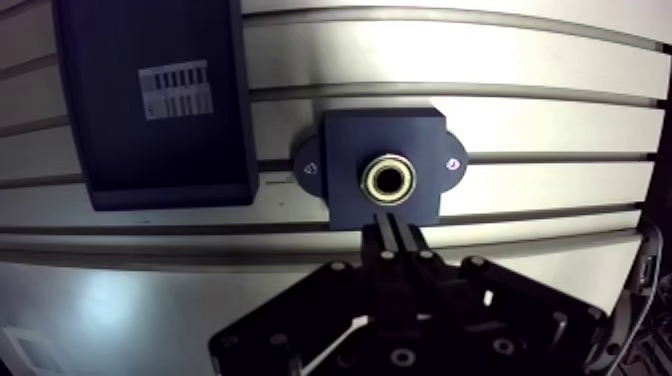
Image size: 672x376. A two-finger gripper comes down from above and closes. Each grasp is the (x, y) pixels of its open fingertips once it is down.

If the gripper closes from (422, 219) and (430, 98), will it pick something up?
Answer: Yes

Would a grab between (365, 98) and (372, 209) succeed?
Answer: Yes

